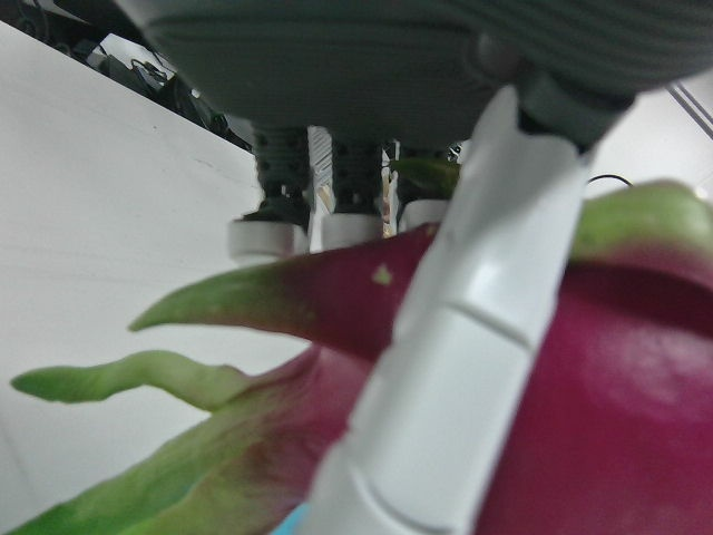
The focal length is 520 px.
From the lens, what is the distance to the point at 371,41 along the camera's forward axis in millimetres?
78

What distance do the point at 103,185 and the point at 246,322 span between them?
0.567 meters

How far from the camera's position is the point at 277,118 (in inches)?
4.06

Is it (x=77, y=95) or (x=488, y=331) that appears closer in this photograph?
(x=488, y=331)

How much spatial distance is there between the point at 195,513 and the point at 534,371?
0.346 ft

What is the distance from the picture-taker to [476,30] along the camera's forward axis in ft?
0.228

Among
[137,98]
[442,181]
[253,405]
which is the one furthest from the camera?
[137,98]

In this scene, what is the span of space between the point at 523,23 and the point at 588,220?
0.043 meters

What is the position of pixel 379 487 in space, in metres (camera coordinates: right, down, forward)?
(0.003, 0.031, 0.071)

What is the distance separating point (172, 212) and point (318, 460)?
2.063 ft

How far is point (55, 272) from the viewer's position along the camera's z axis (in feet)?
1.461

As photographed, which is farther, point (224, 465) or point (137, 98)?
point (137, 98)

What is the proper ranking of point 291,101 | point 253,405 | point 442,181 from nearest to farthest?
point 291,101
point 442,181
point 253,405

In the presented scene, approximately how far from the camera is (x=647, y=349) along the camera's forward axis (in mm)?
90

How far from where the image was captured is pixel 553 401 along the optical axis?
3.53 inches

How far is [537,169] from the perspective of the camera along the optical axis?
7.6cm

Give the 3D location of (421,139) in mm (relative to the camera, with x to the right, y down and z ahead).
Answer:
(13, -26, 106)

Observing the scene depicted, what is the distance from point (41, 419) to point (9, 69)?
1.455 feet

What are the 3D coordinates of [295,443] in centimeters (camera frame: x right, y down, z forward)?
(-1.7, 4.8, 13.9)

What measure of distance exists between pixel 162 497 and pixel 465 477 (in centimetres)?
12.2

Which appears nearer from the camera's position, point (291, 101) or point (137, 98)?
point (291, 101)

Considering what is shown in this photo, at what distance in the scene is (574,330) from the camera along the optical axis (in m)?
0.091

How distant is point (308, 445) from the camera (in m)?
0.137
